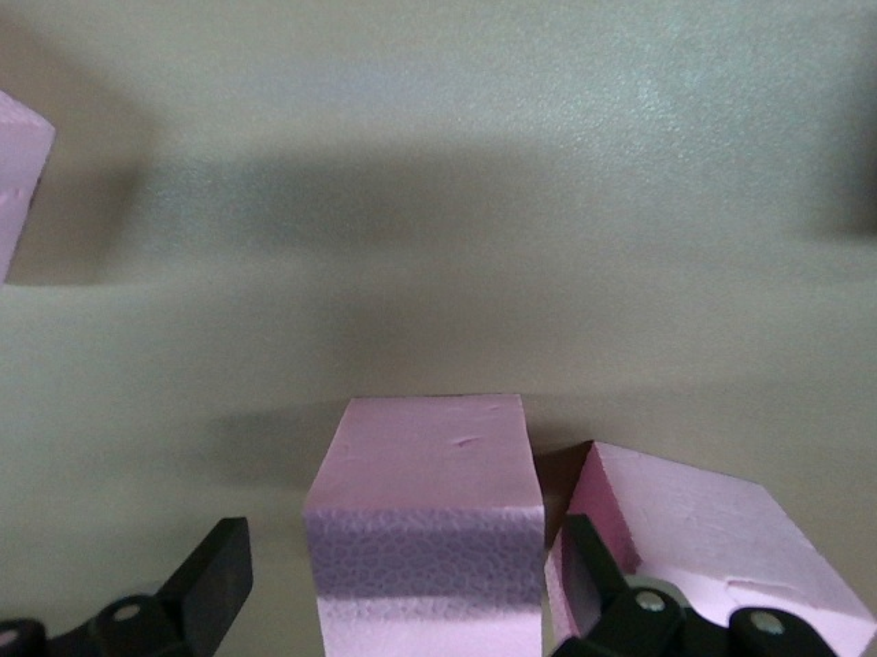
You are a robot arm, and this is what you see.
Q1. In standard image coordinates, where y grows downward, which of the pink block near (425, 516) or the pink foam cube near (25, 133) has the larger y value?
a. the pink foam cube
b. the pink block
A1. b. the pink block

Q2. Suppose the image is rotated so its left edge becomes the top edge. Would the pink foam cube near (25, 133) be above or below the pink block near (425, 516)?
a. above
b. below
A2. a. above

Q3. Which direction, right or left, would you tug the pink foam cube near (25, 133) to get it farther from the middle of the image?
a. right
b. left
A3. b. left

